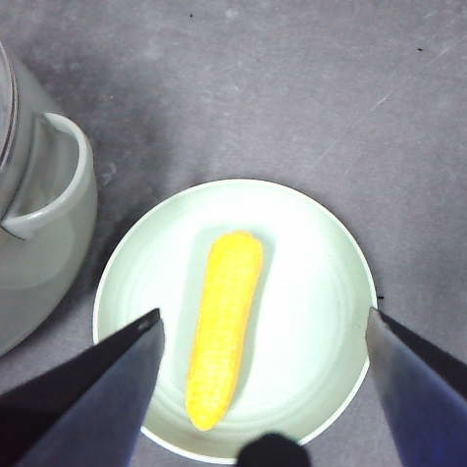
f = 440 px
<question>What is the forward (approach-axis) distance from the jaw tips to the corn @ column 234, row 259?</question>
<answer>about 170 mm</answer>
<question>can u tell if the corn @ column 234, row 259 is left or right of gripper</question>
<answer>left</answer>
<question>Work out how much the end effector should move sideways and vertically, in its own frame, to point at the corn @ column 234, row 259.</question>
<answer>left 21 mm, down 58 mm</answer>
